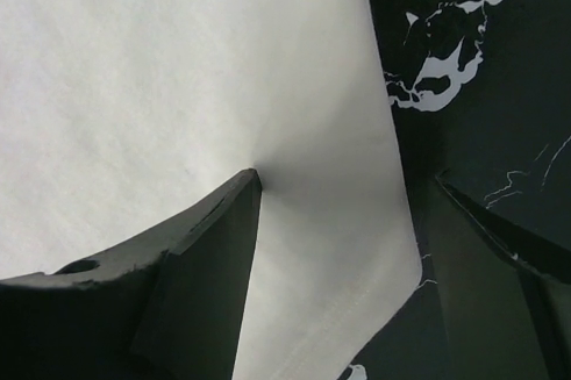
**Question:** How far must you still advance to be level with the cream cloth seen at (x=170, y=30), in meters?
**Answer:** 0.039 meters

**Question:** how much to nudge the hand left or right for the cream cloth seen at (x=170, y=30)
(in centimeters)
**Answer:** 5.4 centimeters left

